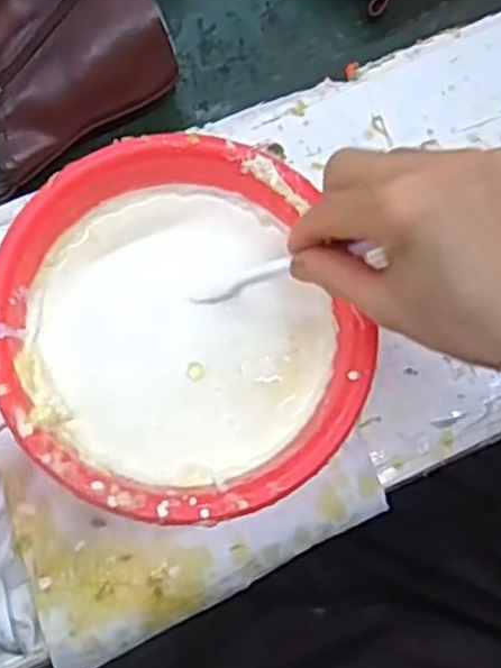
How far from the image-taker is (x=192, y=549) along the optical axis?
1.421 feet

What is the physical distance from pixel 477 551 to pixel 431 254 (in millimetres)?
271

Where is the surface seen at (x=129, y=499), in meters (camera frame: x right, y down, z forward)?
(-0.056, 0.076, 0.371)

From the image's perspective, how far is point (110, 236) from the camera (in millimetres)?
434

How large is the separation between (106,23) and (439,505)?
14.48 inches

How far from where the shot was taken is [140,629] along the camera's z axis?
0.435 meters

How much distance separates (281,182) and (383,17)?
212 millimetres

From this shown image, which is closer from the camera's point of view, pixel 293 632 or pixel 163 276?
pixel 163 276

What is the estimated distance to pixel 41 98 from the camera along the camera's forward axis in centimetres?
46.8

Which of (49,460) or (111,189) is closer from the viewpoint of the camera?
(49,460)

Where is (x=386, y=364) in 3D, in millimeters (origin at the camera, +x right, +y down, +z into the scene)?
(79, 17, 476)

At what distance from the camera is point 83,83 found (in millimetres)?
470

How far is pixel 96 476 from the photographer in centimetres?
37.2

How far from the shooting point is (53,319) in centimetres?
41.8

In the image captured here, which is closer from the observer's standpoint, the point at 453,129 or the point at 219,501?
the point at 219,501

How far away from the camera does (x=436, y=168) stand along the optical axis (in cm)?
32.1

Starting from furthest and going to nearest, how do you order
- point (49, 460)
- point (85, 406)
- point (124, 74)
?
point (124, 74), point (85, 406), point (49, 460)

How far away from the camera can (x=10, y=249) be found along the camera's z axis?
389 mm

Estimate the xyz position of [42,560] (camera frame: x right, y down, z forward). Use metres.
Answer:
(-0.108, 0.116, 0.412)

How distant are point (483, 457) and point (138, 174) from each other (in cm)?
30.0

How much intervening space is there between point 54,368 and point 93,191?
96 millimetres

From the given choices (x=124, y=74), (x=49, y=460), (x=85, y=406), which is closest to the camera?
(x=49, y=460)

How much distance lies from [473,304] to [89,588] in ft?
0.812
